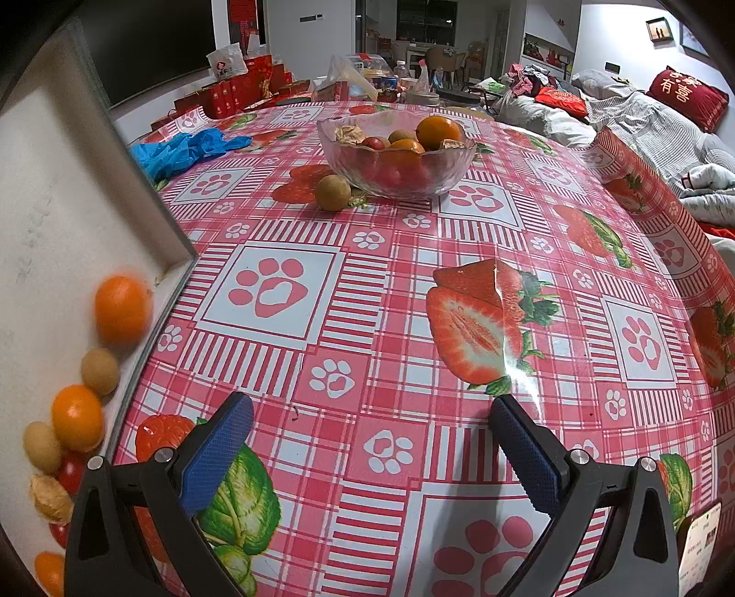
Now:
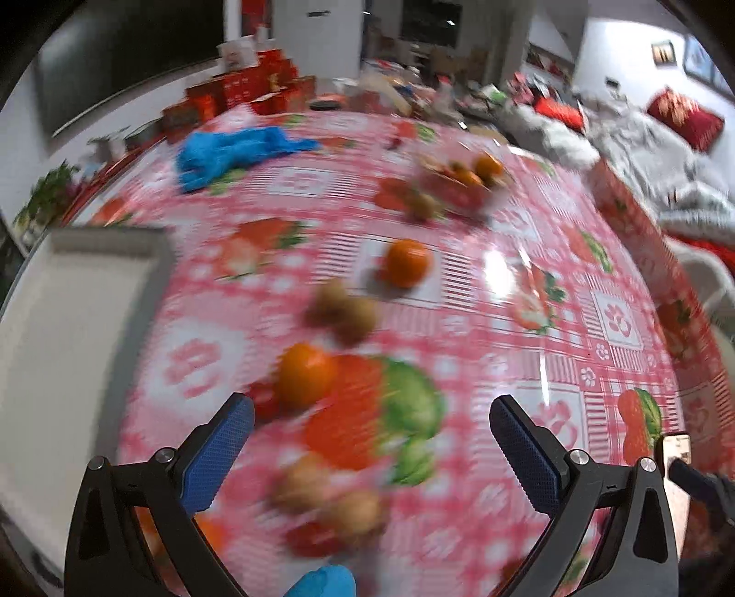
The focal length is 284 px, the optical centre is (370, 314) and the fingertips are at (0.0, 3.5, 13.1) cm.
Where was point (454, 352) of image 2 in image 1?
[315, 431]
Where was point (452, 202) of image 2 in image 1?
[378, 182]
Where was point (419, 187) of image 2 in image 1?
[337, 169]
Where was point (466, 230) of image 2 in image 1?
[397, 219]
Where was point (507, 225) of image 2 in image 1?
[468, 207]
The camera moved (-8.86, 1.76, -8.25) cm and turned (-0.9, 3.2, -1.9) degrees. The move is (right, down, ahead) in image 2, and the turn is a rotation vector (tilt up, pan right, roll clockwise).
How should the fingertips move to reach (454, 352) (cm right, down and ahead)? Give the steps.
Same point in image 1: (315, 431)
Lens distortion: small
Corrected for the turn = (315, 431) rotated by (0.9, -3.2, 1.9) degrees = (295, 425)
Parallax in x = 295 - 454 = -159 px
Pixels from centre = 295 - 370 = -75 px
Depth = (focal length * move right - pixels from centre * move ahead) / parallax = (284 * (-8.86) - (-75) * (-8.25)) / (-159) = (-2516.24 - 618.75) / (-159) = -3134.99 / (-159) = 19.7 cm
Right of the camera: about 6.0 cm
Down from the camera: about 2.7 cm
From the fingertips = (right, down, depth) - fingertips = (6.0, 2.7, 19.7) - (0.0, 3.5, 13.1) = (6.0, -0.8, 6.6) cm
Between the fingers? no
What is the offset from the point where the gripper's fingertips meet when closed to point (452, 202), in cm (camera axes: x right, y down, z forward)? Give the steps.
Same point in image 1: (378, 182)
Lens distortion: too large to triangulate
Estimated depth: about 26.8 cm
Right of the camera: about 8.4 cm
Down from the camera: about -11.5 cm
From the fingertips = (right, down, depth) - fingertips = (8.4, -11.5, 26.8) - (0.0, 3.5, 13.1) = (8.4, -15.0, 13.7) cm
Between the fingers? no
